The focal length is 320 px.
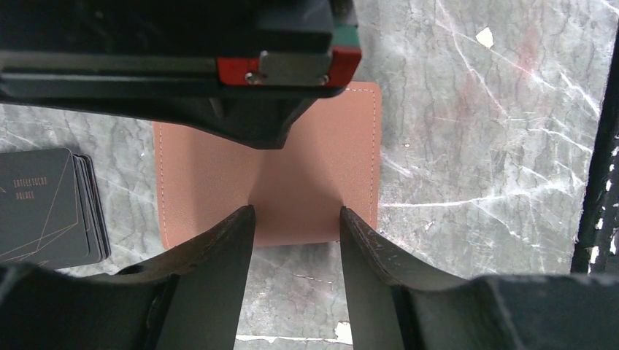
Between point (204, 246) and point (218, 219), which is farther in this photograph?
point (218, 219)

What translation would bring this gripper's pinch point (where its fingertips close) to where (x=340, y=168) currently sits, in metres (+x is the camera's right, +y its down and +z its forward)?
(0.021, -0.022, 0.003)

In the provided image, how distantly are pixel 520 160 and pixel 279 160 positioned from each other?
0.435ft

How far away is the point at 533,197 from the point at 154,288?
7.69 inches

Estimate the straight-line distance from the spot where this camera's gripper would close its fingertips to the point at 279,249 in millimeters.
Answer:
29

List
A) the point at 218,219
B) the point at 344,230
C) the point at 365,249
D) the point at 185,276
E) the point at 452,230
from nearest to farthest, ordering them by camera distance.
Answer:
the point at 185,276
the point at 365,249
the point at 344,230
the point at 218,219
the point at 452,230

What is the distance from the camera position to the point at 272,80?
0.049 metres

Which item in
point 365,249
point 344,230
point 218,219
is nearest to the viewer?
point 365,249

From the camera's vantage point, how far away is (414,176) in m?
0.169

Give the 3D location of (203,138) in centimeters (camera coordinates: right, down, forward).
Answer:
(-4.9, -1.8, 14.6)

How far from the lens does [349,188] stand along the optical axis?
0.505 ft

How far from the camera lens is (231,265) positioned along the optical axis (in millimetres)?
107

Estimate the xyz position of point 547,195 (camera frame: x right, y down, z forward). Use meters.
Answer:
(0.135, 0.010, 0.176)

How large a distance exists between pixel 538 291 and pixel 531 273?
0.617ft

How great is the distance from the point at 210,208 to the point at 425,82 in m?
0.126

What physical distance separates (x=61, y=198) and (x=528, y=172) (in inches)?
9.55

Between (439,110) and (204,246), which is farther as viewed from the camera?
(439,110)

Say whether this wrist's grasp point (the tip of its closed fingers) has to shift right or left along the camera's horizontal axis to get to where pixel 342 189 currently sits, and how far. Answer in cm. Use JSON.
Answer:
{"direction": "right", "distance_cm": 2.3}

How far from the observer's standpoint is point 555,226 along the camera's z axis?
0.585 ft

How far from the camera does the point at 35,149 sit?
15.3cm

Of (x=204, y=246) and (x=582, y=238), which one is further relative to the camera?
(x=582, y=238)

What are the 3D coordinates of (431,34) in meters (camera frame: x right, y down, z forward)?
(0.063, -0.073, 0.161)

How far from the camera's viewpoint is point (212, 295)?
8.6 cm

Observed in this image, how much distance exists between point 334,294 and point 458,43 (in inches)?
5.88

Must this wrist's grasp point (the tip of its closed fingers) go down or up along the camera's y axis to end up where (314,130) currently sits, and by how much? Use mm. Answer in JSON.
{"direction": "up", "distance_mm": 39}

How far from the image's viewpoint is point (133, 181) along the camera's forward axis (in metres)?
0.158

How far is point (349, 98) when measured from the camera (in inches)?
5.88
